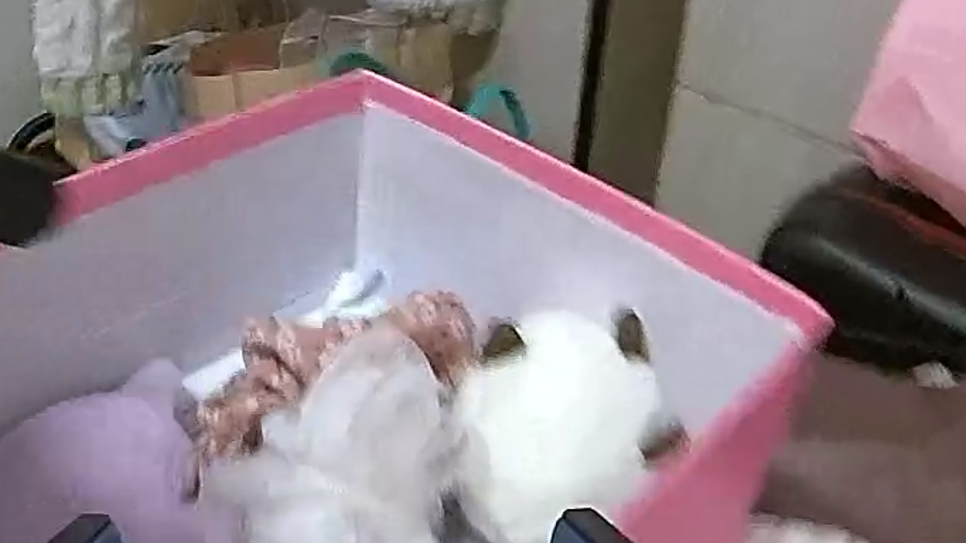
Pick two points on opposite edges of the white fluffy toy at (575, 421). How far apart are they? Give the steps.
Actual size: about 6.9 cm
Endpoints: (460, 465), (661, 390)
Apparent size = sqrt((661 - 460)^2 + (465 - 390)^2) = 215 px
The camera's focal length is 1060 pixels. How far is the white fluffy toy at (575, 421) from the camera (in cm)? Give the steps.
Distance from the camera = focal length * actual size / apparent size = 1060 * 6.9 / 215 = 34.0 cm
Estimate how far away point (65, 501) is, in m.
0.33
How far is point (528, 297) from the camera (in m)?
0.38
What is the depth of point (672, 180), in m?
1.11
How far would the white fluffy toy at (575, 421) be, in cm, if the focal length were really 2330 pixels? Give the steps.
Distance from the camera = focal length * actual size / apparent size = 2330 * 6.9 / 215 = 74.8 cm
